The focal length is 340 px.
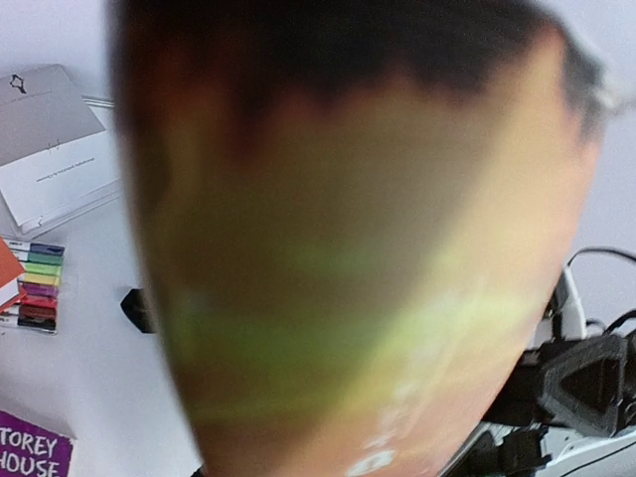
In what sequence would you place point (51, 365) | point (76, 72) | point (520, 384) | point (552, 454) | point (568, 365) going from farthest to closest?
point (76, 72) > point (552, 454) > point (51, 365) > point (520, 384) > point (568, 365)

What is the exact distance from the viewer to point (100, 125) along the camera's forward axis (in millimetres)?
399

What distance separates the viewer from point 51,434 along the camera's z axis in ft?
0.626

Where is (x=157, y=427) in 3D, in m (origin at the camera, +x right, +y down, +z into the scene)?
(-0.153, 0.196, 0.278)

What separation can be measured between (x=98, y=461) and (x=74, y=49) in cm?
56.8

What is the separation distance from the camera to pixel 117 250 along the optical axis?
1.193ft

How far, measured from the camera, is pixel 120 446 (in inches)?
9.60

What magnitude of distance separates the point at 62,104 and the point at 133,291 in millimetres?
296

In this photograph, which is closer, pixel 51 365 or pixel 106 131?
pixel 51 365

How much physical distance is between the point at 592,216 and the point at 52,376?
2.791 feet

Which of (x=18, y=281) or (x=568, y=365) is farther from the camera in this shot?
(x=18, y=281)

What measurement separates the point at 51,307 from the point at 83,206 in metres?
0.144

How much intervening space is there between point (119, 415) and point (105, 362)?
0.057 meters

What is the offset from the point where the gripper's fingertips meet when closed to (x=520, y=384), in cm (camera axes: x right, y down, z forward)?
(15.9, 6.3, 11.1)

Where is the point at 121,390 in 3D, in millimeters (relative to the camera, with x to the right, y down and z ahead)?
(-189, 159, 279)

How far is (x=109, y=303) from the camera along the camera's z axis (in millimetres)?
323

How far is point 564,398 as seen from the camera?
0.130 metres

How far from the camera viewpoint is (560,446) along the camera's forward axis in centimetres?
34.7

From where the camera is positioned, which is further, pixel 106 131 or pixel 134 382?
pixel 106 131

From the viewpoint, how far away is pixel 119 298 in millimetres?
334

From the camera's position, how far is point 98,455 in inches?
8.88

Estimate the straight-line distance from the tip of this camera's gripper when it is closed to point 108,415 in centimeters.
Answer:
28.4

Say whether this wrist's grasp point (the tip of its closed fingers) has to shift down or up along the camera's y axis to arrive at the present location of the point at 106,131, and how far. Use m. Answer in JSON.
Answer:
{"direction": "up", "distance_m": 0.192}

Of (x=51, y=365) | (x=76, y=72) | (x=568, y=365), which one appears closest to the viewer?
(x=568, y=365)

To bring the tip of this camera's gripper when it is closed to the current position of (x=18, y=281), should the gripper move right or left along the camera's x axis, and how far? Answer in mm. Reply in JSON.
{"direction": "left", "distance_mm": 297}

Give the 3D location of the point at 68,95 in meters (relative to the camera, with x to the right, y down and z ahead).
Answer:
(-0.360, -0.203, 0.388)

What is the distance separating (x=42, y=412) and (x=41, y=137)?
0.324 metres
